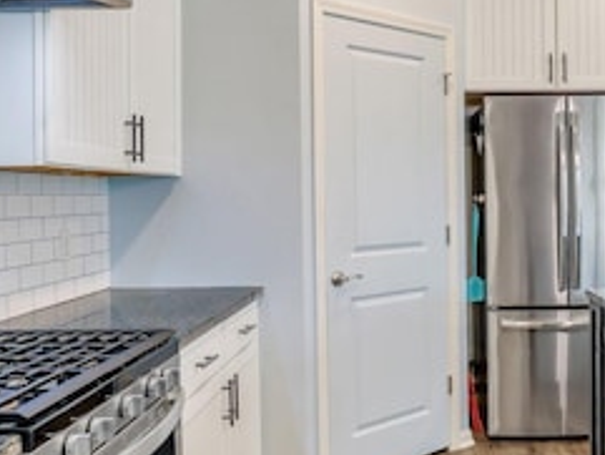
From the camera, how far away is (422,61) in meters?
3.36

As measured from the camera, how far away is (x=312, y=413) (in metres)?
3.03

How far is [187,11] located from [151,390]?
5.83ft

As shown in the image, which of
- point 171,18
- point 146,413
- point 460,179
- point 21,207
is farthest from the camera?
point 460,179

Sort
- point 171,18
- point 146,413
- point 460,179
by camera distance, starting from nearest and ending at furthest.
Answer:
point 146,413
point 171,18
point 460,179

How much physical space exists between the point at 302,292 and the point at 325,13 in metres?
1.12

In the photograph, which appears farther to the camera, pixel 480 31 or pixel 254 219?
pixel 480 31

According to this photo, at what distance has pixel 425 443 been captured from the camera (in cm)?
342

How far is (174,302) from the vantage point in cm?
262

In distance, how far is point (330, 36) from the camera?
119 inches

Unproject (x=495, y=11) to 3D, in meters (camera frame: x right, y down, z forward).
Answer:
(1.03, -1.14, 3.83)

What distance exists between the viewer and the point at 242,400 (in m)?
2.73

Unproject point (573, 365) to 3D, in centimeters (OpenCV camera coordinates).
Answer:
(137, 69, 361)

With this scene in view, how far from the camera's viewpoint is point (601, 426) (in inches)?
96.3

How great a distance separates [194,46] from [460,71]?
128cm

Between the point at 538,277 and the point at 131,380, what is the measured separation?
8.23 ft

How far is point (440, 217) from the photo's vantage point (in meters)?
3.42

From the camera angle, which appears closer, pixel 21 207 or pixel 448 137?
pixel 21 207

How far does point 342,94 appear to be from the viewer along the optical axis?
3082 mm

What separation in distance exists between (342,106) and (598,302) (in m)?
1.30

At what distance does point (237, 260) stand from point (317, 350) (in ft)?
1.58

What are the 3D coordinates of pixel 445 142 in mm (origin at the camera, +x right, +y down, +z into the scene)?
(681, -400, 3432)

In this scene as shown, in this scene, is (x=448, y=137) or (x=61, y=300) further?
(x=448, y=137)
